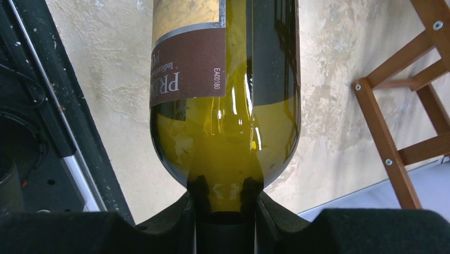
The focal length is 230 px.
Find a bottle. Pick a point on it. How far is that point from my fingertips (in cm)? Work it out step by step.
Where the fingertips would meet: at (225, 186), depth ≈ 14.6 cm
Bottle: at (225, 79), depth ≈ 8.3 cm
Forward = object depth - fingertip depth = 8.3 - 14.6 = -6.3 cm
Right of the fingertips ≈ 0.1 cm
Down from the fingertips ≈ -5.4 cm
Total distance = √(forward² + right² + down²) = √((-6.3)² + 0.1² + (-5.4)²) = 8.3 cm
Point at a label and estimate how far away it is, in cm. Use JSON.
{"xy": [188, 53], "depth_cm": 8.5}
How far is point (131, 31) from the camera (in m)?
0.211
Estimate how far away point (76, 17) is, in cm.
19.4
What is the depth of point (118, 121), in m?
0.240
